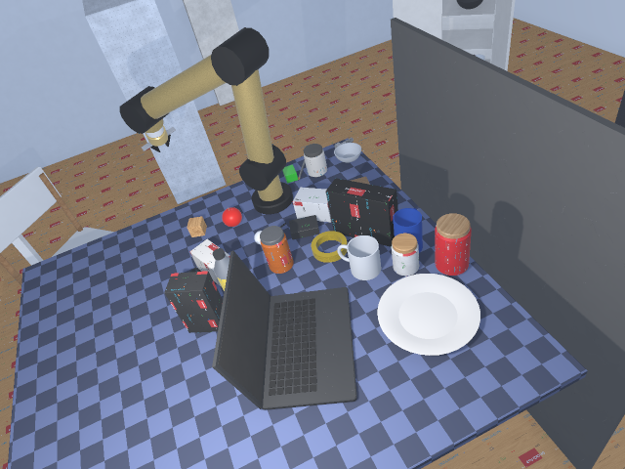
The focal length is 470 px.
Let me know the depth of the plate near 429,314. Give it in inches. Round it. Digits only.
45
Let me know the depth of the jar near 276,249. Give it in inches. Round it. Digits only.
50
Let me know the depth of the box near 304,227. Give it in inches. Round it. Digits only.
56
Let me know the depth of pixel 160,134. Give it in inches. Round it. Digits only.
63
